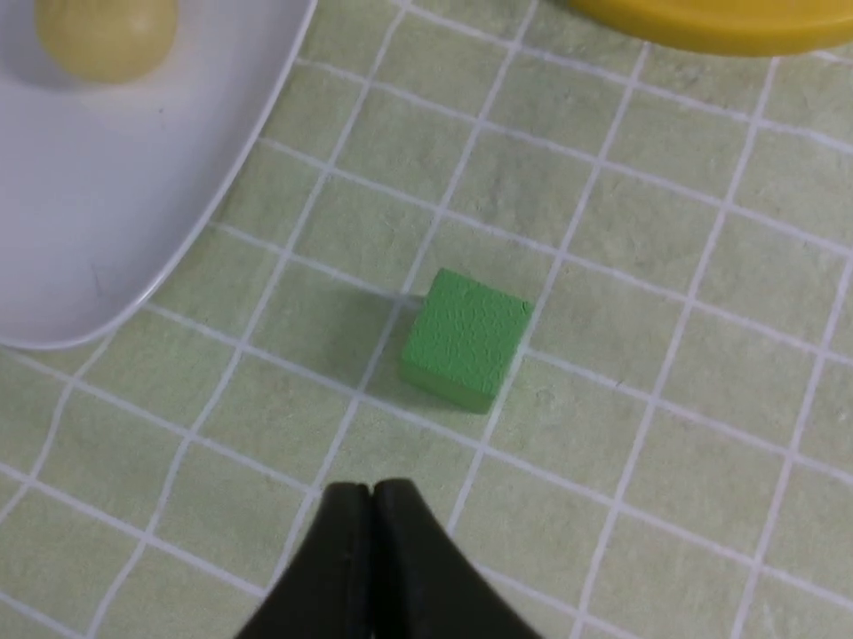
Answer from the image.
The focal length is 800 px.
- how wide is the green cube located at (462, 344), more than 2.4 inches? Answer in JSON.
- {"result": false}
